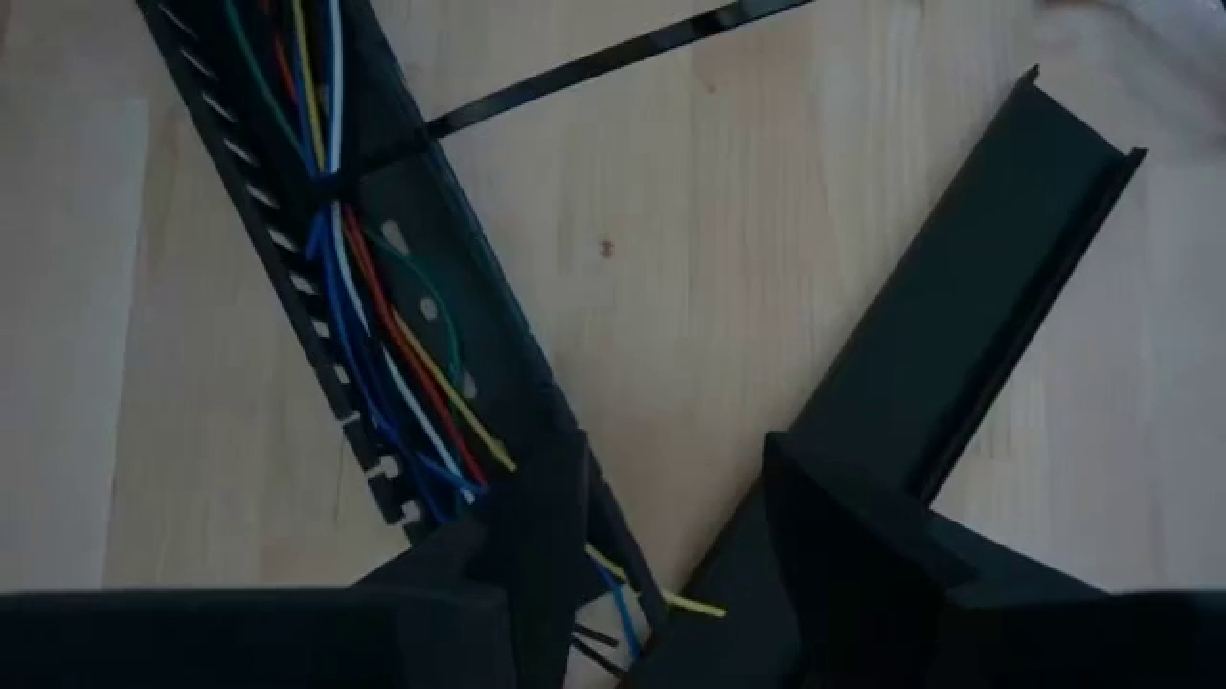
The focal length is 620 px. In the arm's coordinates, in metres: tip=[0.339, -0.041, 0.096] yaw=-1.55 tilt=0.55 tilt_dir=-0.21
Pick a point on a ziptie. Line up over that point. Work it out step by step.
Ziptie: pixel (596, 69)
Going straight down, the gripper lands at: (610, 452)
Error right in the picture ~ -0.007 m
Error up in the picture ~ 0.129 m
Picture right, in the arm's axes = (cos(yaw), sin(yaw)) = (cos(-1.55), sin(-1.55)) = (0.021, -1.000)
Picture up, in the arm's axes = (-sin(yaw), cos(yaw)) = (1.000, 0.021)
Move = error right * picture right + error up * picture up = -0.007 * (0.021, -1.000) + 0.129 * (1.000, 0.021) = (0.129, 0.010) m
New position = tip + move = (0.339, -0.041) + (0.129, 0.010) = (0.468, -0.031) m
Length of the move = sqrt(0.129**2 + 0.010**2) = 0.129 m
Lined up to begin with (within 0.02 m)? 0.129 >= 0.02, so no
